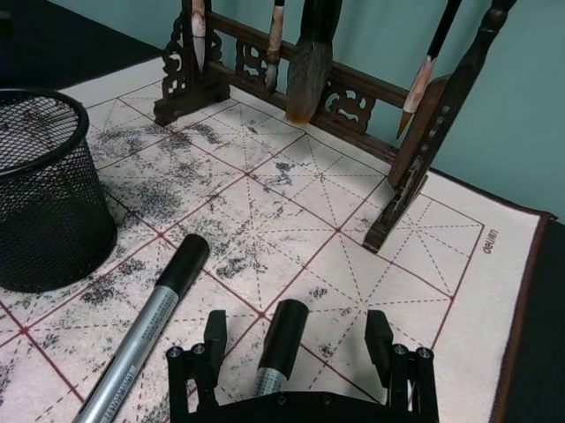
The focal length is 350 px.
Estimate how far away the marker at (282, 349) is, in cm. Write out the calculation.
True size ≈ 1.9 cm
Edge pixels: (264, 344), (296, 354)
Apparent size = sqrt((296 - 264)^2 + (354 - 344)^2) = 34 px
Depth = focal length * true size / apparent size = 350 * 1.9 / 34 = 19.6 cm
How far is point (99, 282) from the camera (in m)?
0.226
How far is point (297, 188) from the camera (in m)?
0.313
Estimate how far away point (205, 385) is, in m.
0.120
